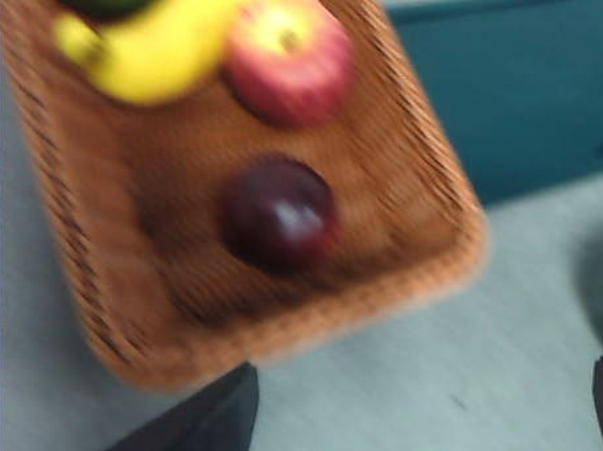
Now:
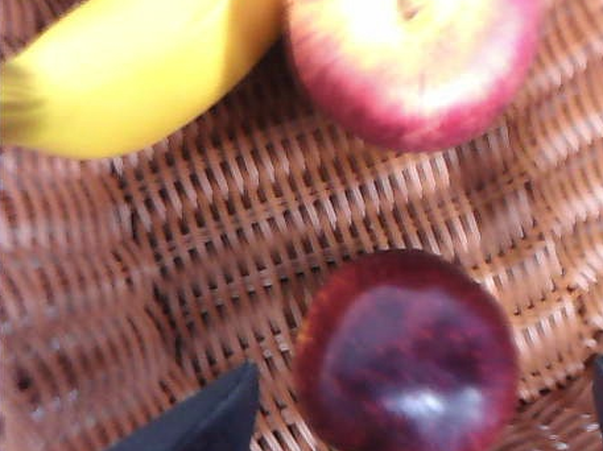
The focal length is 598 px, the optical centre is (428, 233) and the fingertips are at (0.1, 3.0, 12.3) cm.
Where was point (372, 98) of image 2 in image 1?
[270, 80]
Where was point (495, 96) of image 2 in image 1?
[330, 86]
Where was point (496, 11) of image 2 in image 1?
[328, 44]
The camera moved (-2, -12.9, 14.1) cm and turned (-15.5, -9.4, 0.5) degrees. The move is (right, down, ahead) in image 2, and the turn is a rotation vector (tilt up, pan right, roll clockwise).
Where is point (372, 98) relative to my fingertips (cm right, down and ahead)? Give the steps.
Same point in image 1: (270, 80)
Lens distortion: small
With the camera's turn undone = (270, 80) rotated by (15.5, 9.4, -0.5) degrees = (358, -101)
Disparity in y = -101 − 98 = -199 px
Pixels from centre = -101 − 233 = -334 px
Depth = (focal length × move down − pixels from centre × move ahead) / disparity = (598 × (-12.9) − (-334) × 14.1) / (-199) = (-7714.2 − (-4709.4)) / (-199) = -3004.8 / (-199) = 15.1 cm
Right of the camera = (x − centre x) × depth / focal length = (372 − 428) × 15.1 / 598 = -1.4 cm
Down from the camera = (y − centre y) × depth / focal length = (98 − 233) × 15.1 / 598 = -3.4 cm
From the fingertips = (right, down, depth) − fingertips = (-1.4, -3.4, 15.1) − (0.1, 3.0, 12.3) = (-1.5, -6.4, 2.8) cm
Is that point where the fingertips would close? no
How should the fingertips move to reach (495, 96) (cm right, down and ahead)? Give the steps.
Same point in image 1: (330, 86)
Lens distortion: small
With the camera's turn undone = (330, 86) rotated by (15.5, 9.4, -0.5) degrees = (422, -99)
Disparity in y = -99 − 96 = -195 px
Pixels from centre = -99 − 233 = -332 px
Depth = (focal length × move down − pixels from centre × move ahead) / disparity = (598 × (-12.9) − (-332) × 14.1) / (-195) = (-7714.2 − (-4681.2)) / (-195) = -3033 / (-195) = 15.6 cm
Right of the camera = (x − centre x) × depth / focal length = (495 − 428) × 15.6 / 598 = 1.7 cm
Down from the camera = (y − centre y) × depth / focal length = (96 − 233) × 15.6 / 598 = -3.6 cm
From the fingertips = (right, down, depth) − fingertips = (1.7, -3.6, 15.6) − (0.1, 3.0, 12.3) = (1.6, -6.6, 3.3) cm
Is that point where the fingertips would close? no
